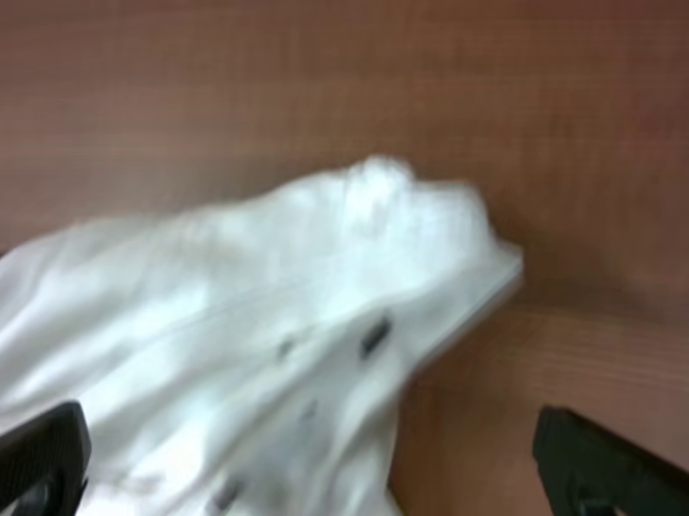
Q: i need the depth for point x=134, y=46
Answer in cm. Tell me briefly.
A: Close to 24.7 cm.
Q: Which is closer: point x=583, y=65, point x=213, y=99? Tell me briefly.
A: Point x=583, y=65 is nearer.
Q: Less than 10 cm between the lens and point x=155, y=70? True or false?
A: False.
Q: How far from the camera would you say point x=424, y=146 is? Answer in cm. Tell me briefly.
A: 19.5 cm or so.
